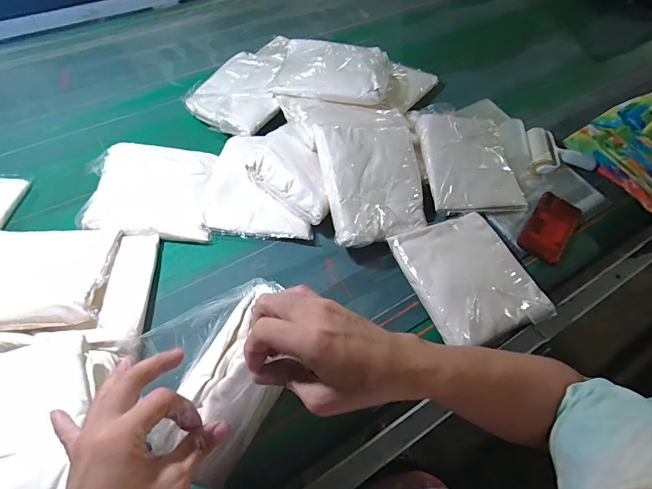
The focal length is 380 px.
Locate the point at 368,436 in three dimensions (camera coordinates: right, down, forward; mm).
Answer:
(60, 274, 544)

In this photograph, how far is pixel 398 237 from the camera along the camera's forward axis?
67.7cm

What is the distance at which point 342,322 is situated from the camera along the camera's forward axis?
282 mm

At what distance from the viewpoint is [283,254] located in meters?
0.676

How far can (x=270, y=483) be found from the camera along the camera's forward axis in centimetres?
52.9

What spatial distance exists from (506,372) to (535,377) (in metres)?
0.032

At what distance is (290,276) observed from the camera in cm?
66.8

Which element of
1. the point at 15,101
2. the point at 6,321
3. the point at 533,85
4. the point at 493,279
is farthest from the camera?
the point at 533,85

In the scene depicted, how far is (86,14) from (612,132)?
138.3 centimetres

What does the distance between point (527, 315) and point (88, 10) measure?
1.360m

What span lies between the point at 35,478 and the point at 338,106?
714 mm

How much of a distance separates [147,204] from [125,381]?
0.499 meters

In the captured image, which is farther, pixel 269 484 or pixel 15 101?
pixel 15 101

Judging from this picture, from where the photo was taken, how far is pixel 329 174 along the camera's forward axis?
2.193ft

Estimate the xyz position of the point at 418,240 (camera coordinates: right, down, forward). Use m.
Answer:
(0.163, -0.006, 0.670)

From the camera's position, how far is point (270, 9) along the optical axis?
115.8cm

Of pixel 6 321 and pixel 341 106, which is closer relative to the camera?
pixel 6 321

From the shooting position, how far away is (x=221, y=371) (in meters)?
0.384

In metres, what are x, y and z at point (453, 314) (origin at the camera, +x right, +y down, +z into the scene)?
(0.202, 0.110, 0.607)

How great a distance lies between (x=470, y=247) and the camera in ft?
2.226

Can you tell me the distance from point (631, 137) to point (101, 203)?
3.454ft

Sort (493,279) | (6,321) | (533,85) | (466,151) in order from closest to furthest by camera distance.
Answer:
(6,321) → (493,279) → (466,151) → (533,85)

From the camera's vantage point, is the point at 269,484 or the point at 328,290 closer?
the point at 269,484
